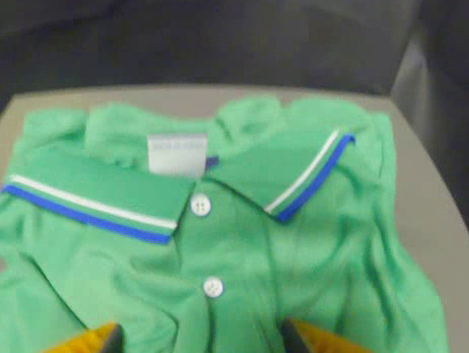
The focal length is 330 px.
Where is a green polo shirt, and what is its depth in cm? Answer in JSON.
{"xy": [201, 275], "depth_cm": 14.1}
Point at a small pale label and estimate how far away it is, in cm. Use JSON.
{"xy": [179, 151], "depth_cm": 16.4}
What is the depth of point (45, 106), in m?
0.256
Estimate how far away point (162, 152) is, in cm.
16.5
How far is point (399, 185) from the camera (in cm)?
21.2
